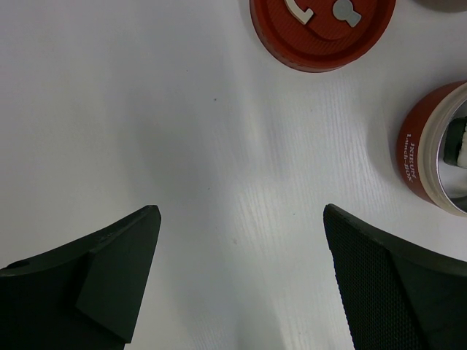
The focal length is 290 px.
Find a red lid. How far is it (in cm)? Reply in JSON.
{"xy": [314, 36], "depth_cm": 23.0}
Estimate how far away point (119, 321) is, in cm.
10.2
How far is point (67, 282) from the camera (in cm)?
7.3
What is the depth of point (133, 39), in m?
0.235
